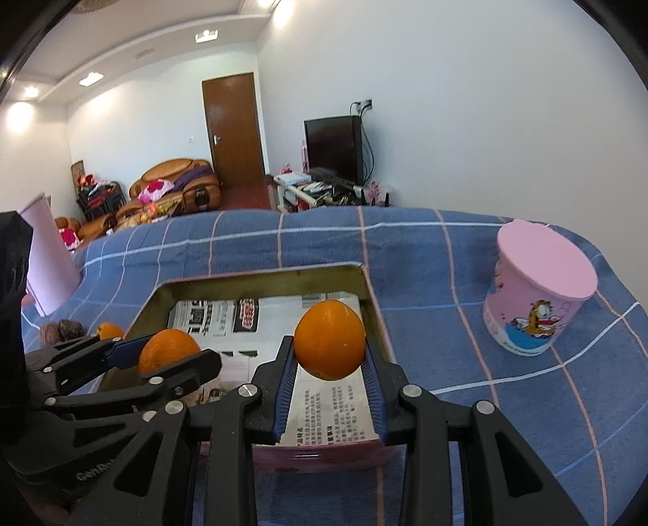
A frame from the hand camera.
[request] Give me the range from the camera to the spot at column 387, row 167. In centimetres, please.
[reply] The spot at column 387, row 167 has a depth from the camera of 133.3 centimetres.
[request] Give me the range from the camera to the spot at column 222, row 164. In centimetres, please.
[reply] The spot at column 222, row 164 has a depth from the camera of 362.9 centimetres.
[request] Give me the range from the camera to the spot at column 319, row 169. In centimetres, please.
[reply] The spot at column 319, row 169 has a depth from the camera of 182.5 centimetres.
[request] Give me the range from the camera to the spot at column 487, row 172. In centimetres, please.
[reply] The spot at column 487, row 172 has a depth from the camera of 77.1 centimetres.
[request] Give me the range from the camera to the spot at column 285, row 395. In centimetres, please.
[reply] The spot at column 285, row 395 has a depth from the camera of 8.4 centimetres.
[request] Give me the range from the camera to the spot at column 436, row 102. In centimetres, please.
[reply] The spot at column 436, row 102 has a depth from the camera of 83.9 centimetres.
